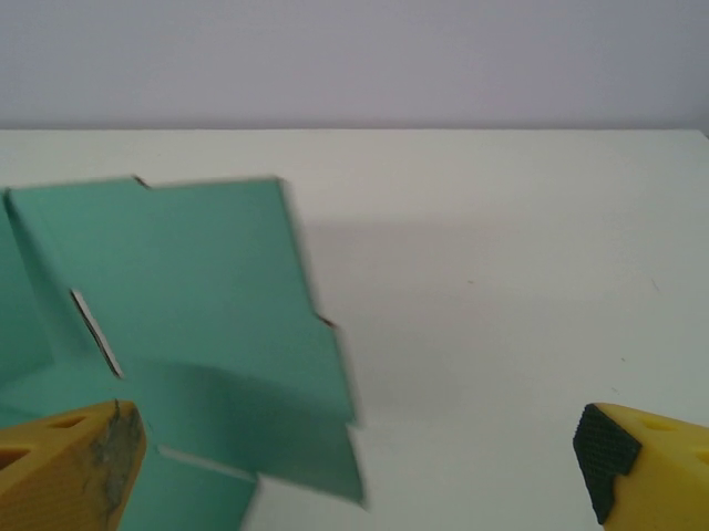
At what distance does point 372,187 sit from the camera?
0.453 meters

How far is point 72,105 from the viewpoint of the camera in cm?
50.6

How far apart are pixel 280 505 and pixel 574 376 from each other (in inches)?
8.78

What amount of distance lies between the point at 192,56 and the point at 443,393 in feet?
1.379

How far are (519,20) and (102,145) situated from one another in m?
0.475

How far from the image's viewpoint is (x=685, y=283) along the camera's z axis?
0.371 metres

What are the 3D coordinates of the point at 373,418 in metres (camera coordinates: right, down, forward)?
(0.012, 0.106, 0.298)

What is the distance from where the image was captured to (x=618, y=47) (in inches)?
17.54

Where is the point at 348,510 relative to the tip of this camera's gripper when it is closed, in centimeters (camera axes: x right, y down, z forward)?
(-0.6, 11.4, 16.8)

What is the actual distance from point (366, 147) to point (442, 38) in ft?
0.450

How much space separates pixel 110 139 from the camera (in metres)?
0.510

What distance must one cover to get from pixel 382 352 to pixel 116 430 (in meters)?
0.256

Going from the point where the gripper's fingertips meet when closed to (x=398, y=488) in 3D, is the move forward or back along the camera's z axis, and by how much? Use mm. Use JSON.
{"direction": "forward", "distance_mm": 175}

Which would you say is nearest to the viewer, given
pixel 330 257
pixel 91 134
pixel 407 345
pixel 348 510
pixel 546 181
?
pixel 348 510

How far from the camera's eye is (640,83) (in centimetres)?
48.1

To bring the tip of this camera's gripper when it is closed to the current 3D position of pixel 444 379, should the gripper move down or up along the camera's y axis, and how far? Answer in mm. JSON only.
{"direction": "down", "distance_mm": 48}

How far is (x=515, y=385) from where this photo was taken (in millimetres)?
312

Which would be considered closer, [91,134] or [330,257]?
[330,257]

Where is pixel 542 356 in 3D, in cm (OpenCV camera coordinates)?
(14.1, 7.0, 32.7)

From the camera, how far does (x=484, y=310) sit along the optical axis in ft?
1.162

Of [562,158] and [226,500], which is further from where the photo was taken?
[562,158]

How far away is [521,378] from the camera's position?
315 mm

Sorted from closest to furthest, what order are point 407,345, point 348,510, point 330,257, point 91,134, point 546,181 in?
1. point 348,510
2. point 407,345
3. point 330,257
4. point 546,181
5. point 91,134

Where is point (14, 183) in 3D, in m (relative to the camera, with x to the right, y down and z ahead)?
(-0.367, -0.088, 0.459)

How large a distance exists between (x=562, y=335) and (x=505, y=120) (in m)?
0.297

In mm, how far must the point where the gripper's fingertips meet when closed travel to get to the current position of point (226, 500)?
217

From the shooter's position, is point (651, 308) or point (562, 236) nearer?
point (651, 308)
